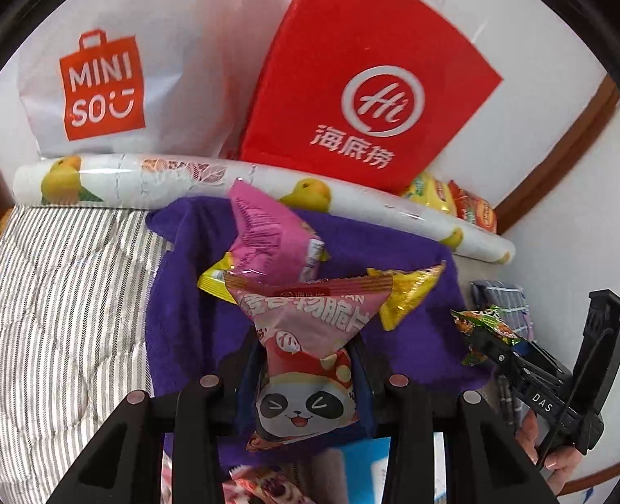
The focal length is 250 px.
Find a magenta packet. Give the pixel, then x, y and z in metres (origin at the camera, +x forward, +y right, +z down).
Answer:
(271, 234), at (0.185, -0.029, -0.013)

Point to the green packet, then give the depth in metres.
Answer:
(486,327), 0.170 metres

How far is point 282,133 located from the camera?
234 mm

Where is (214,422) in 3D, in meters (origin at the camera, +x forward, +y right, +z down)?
(0.059, -0.029, 0.051)

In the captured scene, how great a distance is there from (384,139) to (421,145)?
0.162 feet

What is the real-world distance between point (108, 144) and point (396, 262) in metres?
0.34

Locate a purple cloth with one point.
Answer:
(185, 312)

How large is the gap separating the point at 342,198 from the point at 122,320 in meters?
0.23

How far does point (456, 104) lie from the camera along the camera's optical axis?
20.6cm

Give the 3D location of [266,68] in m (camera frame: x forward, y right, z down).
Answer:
(0.175, -0.036, -0.161)

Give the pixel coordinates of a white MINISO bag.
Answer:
[103,87]

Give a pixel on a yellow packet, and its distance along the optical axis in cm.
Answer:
(410, 296), 24.3 cm

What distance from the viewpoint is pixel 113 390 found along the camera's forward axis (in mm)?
122

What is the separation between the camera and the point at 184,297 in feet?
0.51

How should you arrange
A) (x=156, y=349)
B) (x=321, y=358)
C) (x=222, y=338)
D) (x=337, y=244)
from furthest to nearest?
(x=337, y=244) > (x=222, y=338) > (x=156, y=349) > (x=321, y=358)

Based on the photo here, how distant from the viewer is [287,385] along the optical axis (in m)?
0.08

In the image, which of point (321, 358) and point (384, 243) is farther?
point (384, 243)

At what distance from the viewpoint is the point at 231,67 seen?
18.9 cm

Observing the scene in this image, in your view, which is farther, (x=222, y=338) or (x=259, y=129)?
(x=259, y=129)

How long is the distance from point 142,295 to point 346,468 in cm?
20.0

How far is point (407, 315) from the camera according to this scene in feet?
0.90

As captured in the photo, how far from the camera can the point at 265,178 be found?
8.46 inches
